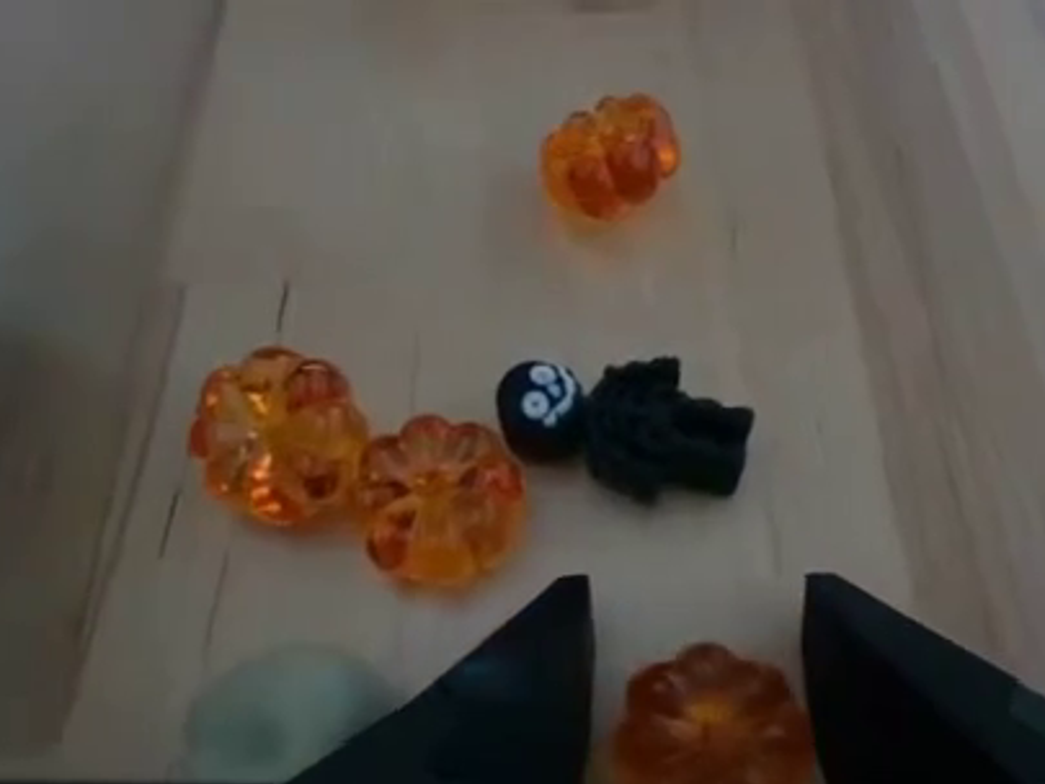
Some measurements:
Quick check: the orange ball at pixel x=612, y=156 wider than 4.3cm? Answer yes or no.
no
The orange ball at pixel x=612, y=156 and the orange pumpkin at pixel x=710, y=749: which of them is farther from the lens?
the orange ball
